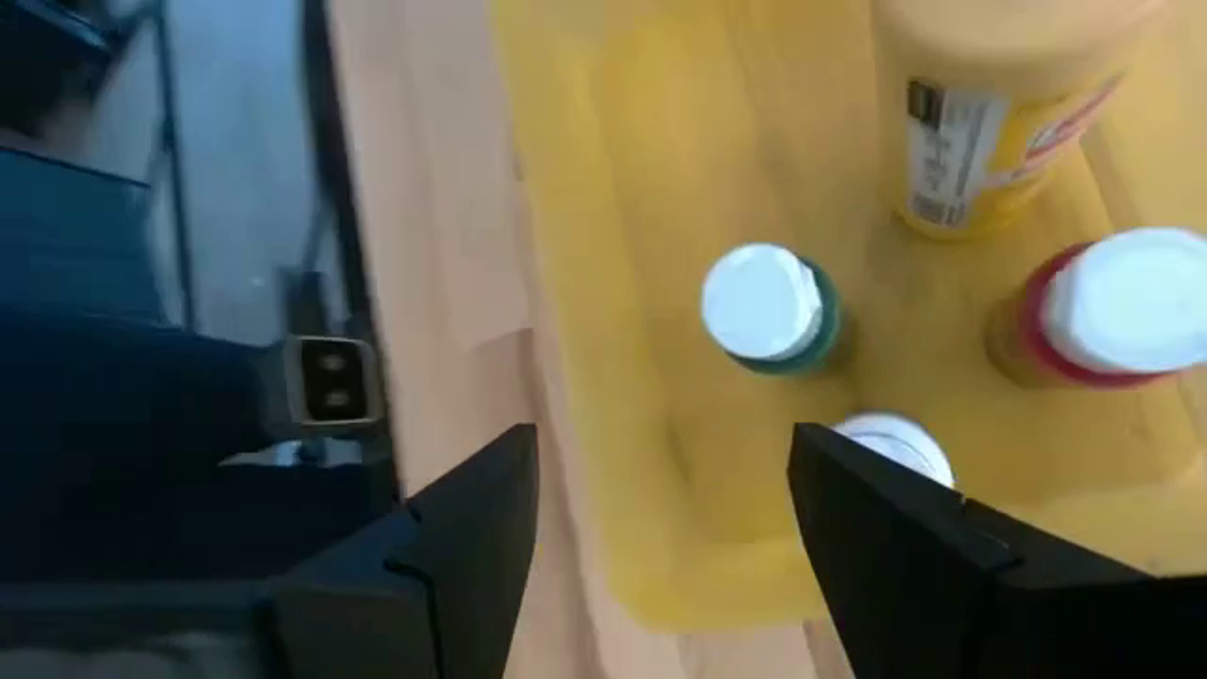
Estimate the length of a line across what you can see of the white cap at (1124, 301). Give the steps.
True size ≈ 2.7 cm
Edges: (1124, 232), (1124, 372)
Size in pixels = 372 - 232 = 140 px
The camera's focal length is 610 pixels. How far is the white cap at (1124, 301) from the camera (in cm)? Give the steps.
Depth = focal length * true size / size in pixels = 610 * 2.7 / 140 = 11.8 cm
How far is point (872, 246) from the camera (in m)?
0.231
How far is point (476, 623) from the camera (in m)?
0.071
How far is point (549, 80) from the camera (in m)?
0.270
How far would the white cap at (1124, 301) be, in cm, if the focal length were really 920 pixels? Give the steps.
Depth = focal length * true size / size in pixels = 920 * 2.7 / 140 = 17.7 cm
